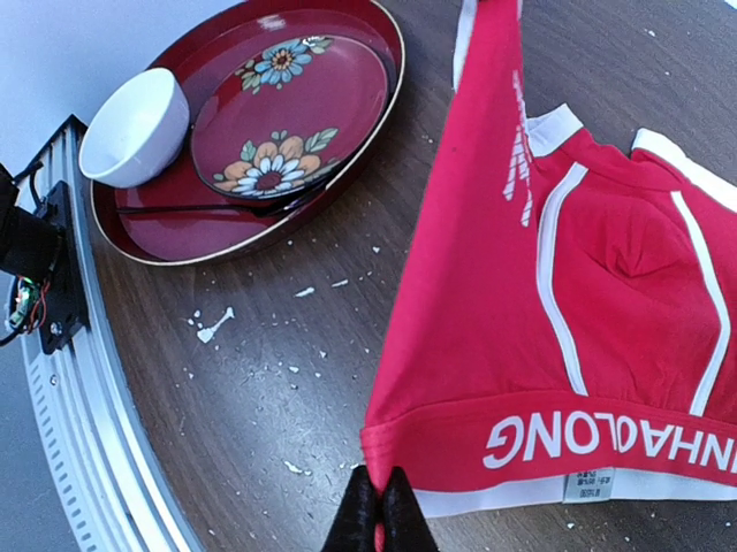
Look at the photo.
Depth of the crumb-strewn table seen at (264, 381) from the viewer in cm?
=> 22.4 centimeters
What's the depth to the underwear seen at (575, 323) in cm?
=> 17.9 centimeters
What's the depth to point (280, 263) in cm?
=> 24.7 centimeters
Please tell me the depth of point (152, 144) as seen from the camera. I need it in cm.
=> 25.1 centimeters
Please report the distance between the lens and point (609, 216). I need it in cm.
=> 19.0 centimeters
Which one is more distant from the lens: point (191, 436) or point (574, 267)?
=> point (191, 436)
